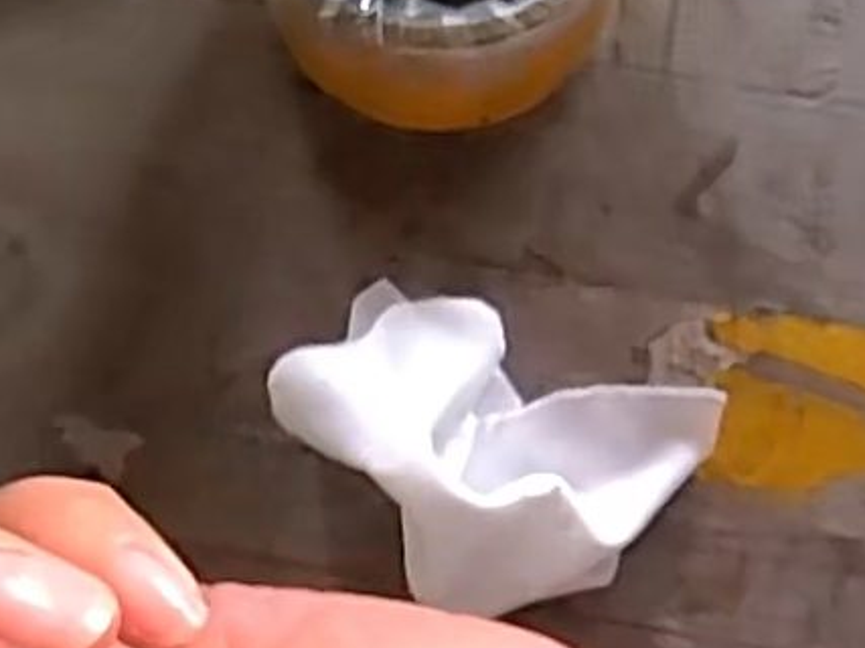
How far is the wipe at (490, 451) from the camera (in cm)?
26.7
